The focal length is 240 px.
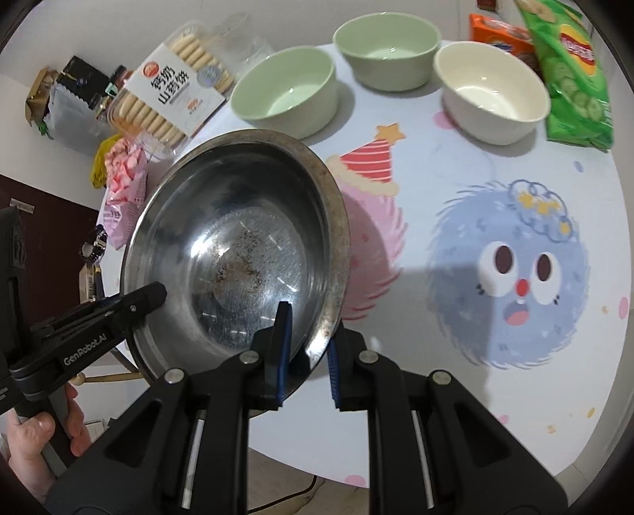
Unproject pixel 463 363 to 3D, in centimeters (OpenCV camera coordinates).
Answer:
(12.1, 8.8, 14.5)

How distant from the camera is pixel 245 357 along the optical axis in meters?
0.078

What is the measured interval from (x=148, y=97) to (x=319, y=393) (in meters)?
0.416

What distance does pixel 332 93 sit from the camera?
194 millimetres

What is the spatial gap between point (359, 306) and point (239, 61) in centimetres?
30.4

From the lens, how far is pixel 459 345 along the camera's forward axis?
0.150 m

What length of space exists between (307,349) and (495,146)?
0.770ft

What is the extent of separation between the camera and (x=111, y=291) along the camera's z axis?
1.134 ft

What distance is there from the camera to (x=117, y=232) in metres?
0.278

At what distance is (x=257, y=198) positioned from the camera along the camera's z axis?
0.179 meters

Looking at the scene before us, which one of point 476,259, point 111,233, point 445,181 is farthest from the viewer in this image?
point 111,233

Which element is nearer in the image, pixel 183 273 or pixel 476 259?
pixel 476 259

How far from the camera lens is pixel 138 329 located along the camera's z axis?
5.70 inches

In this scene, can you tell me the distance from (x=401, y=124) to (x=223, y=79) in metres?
0.273

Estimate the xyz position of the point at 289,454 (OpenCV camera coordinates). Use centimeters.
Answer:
(-1.7, 20.4, 17.7)

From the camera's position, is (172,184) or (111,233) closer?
(172,184)

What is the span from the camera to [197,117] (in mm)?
303
